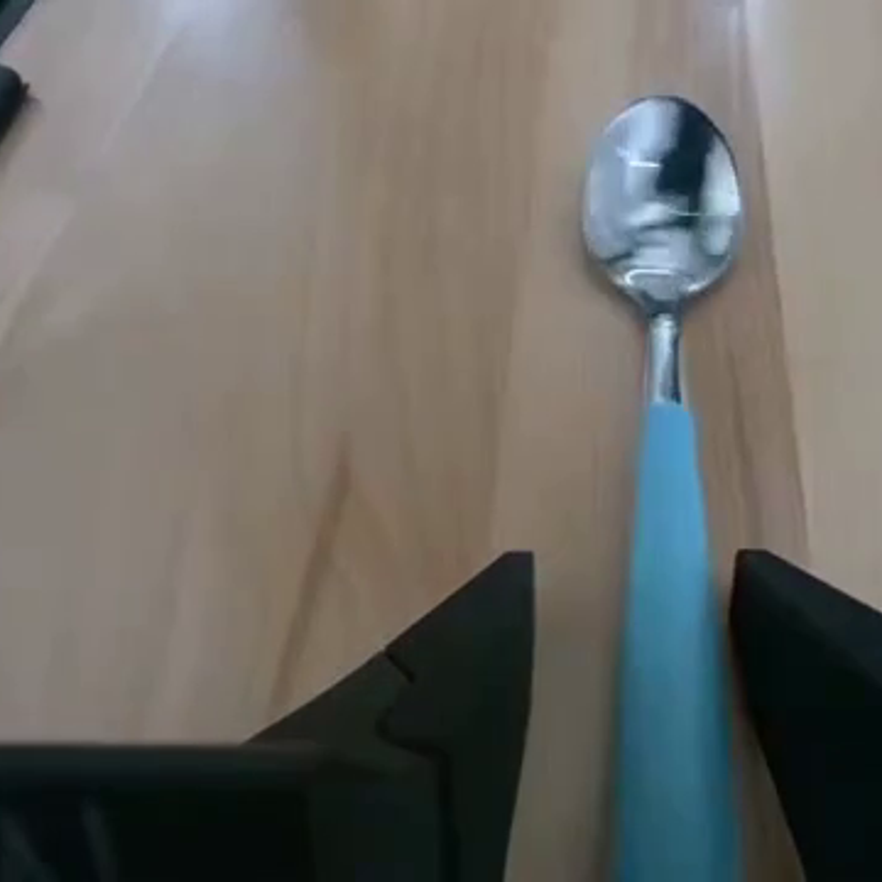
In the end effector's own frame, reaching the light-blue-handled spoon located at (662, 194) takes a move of 0.006 m to the right, 0.048 m up and 0.044 m forward.
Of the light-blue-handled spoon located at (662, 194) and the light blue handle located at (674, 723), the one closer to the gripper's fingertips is the light blue handle.
